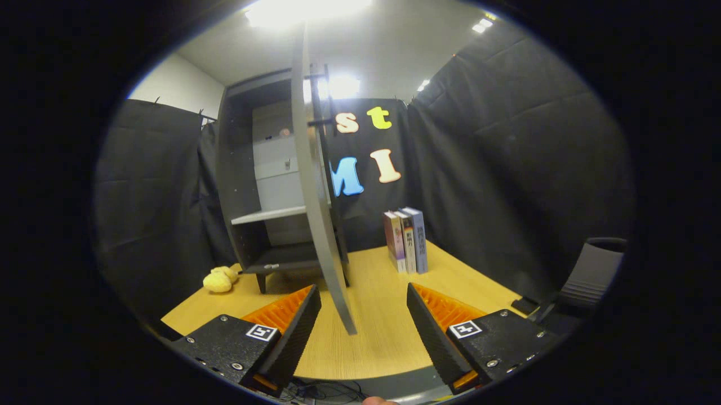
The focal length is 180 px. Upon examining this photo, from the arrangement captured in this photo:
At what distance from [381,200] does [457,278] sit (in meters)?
0.843

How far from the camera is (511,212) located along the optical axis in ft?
2.143

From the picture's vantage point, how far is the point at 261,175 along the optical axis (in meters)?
0.754

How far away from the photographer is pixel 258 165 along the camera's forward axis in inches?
29.46

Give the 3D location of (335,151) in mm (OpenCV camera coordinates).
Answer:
(-213, -488, 1262)

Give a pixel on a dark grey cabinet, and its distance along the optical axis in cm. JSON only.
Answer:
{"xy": [248, 185], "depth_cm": 66.6}

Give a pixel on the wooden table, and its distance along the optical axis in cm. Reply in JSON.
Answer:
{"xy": [383, 337], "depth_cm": 31.3}

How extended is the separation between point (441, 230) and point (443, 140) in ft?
2.235

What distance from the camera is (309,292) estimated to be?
0.421 ft

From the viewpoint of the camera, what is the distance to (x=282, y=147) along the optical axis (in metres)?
0.762

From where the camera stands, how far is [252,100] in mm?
572

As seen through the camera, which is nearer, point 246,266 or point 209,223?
point 246,266

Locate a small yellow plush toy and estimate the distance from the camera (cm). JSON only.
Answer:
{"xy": [219, 279], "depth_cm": 50.9}

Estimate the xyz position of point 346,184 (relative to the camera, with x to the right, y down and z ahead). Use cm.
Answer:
(-13.2, -19.7, 124.7)

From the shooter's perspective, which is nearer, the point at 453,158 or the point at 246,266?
the point at 246,266

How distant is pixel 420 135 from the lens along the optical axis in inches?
49.61

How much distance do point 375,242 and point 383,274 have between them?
0.583 m

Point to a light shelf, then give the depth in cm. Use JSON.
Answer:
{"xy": [270, 215], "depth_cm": 52.5}

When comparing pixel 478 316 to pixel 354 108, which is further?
pixel 354 108

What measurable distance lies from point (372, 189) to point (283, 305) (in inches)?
47.02

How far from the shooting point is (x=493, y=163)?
70.3 centimetres
